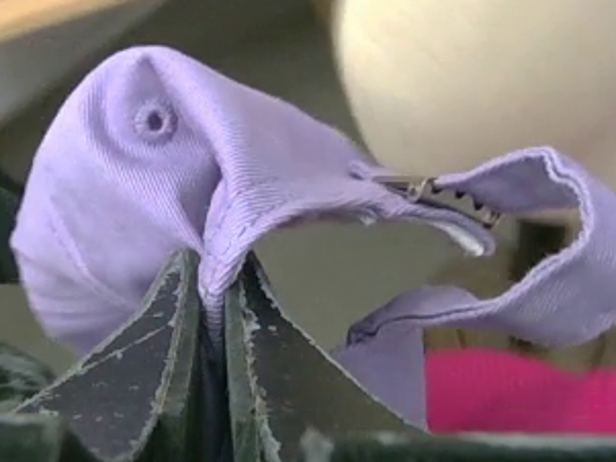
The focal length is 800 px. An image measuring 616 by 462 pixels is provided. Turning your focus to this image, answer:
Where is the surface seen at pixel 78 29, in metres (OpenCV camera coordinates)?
(-0.253, -0.223, 0.855)

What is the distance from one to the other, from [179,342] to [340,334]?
519 mm

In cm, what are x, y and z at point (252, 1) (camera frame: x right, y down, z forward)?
(-6.2, -26.0, 88.8)

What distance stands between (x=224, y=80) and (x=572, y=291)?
71mm

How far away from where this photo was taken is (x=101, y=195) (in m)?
0.145

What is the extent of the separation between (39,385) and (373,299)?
0.360 m

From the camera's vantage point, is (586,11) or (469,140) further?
(469,140)

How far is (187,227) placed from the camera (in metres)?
0.140

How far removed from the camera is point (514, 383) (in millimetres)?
399

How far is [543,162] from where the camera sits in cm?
14.6

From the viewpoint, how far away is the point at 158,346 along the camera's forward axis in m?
0.096

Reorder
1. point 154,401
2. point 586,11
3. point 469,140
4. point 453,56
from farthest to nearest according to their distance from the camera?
point 469,140
point 453,56
point 586,11
point 154,401

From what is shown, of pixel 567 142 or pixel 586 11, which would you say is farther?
pixel 567 142

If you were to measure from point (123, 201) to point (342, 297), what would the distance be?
49.3 centimetres

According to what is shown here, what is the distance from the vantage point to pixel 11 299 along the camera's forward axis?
665mm

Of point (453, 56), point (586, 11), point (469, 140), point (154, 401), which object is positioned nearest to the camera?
point (154, 401)

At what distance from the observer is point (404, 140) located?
1.090 feet

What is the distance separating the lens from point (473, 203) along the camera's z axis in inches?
6.43

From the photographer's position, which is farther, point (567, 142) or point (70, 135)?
point (567, 142)

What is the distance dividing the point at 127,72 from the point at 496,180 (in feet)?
0.234

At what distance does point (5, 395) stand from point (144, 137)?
0.638 ft

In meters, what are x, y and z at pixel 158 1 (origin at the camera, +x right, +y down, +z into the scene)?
(-0.174, -0.269, 0.910)

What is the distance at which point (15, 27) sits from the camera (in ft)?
1.855
